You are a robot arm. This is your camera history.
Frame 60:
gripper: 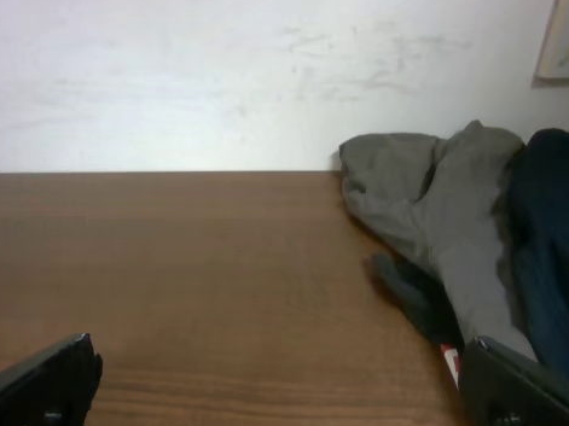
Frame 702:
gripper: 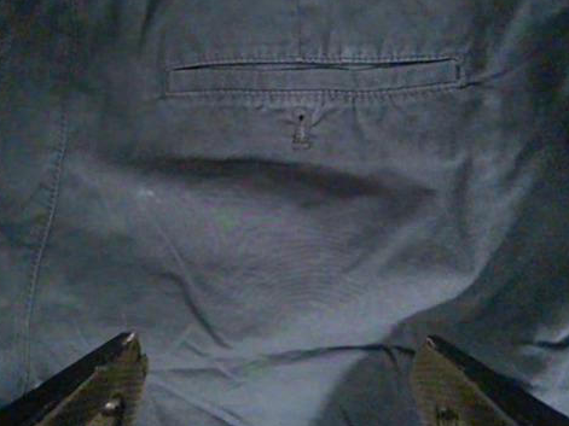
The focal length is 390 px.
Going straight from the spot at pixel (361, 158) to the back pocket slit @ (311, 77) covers 2.0 in.
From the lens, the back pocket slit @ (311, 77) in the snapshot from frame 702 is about 8.1 in away.
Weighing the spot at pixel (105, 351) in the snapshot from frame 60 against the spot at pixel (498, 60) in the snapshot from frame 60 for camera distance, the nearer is the spot at pixel (105, 351) in the snapshot from frame 60.
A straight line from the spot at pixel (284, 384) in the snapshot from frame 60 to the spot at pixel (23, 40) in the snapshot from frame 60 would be 23.3 in long.
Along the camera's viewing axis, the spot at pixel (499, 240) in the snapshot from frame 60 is 13.9 in out.
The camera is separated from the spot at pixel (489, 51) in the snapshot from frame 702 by 7.7 in.
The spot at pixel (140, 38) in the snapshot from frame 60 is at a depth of 21.4 in.
